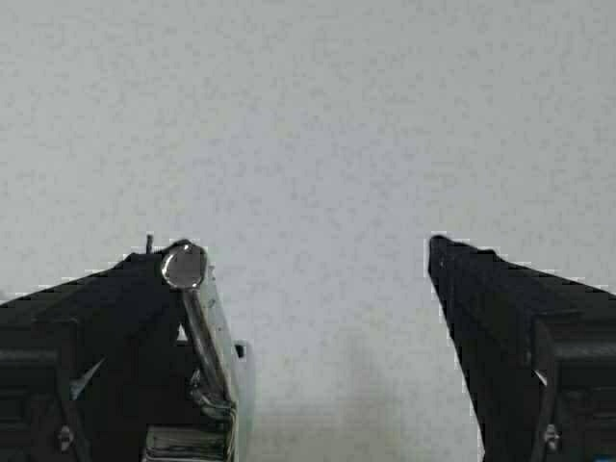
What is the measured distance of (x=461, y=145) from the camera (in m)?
0.461

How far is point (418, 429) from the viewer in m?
0.358

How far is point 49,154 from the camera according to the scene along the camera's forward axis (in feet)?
1.491

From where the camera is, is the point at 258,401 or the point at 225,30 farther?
the point at 225,30

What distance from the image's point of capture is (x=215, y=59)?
0.505 metres

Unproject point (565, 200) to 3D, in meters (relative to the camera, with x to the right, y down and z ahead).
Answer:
(0.164, -0.012, 0.438)

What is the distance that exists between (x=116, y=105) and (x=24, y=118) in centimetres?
7.0

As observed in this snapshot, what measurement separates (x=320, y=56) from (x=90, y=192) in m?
0.209

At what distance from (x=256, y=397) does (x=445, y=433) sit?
0.367ft

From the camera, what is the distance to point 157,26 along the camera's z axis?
52.3 centimetres

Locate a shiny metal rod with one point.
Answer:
(196, 308)

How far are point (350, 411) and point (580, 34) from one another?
1.216ft

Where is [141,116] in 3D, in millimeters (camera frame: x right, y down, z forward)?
(-148, -77, 473)

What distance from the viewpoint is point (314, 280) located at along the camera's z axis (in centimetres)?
40.4

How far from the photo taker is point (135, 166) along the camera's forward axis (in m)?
0.450

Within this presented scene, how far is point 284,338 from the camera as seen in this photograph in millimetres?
384

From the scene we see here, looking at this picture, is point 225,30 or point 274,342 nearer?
point 274,342
